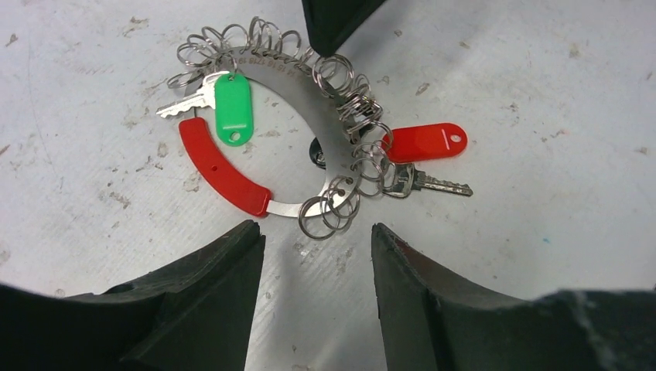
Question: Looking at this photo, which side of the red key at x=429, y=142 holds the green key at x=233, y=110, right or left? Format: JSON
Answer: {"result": "left"}

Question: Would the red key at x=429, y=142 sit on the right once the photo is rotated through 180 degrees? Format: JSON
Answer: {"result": "no"}

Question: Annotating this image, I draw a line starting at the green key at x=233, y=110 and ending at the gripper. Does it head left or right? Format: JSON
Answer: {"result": "right"}

